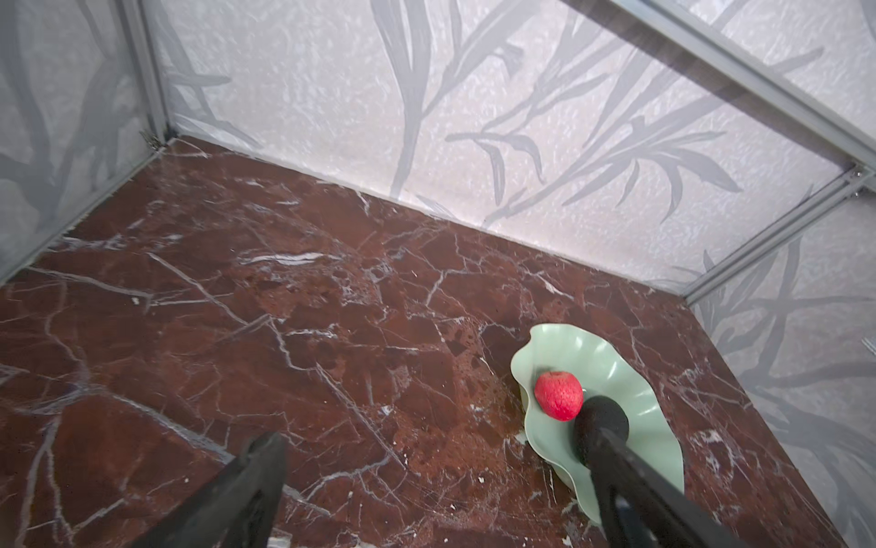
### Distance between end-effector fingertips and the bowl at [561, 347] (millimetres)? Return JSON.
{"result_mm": 391}

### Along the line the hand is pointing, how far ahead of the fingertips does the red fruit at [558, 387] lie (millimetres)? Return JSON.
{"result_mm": 221}

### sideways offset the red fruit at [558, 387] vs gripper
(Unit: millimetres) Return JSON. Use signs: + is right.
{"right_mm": 156}

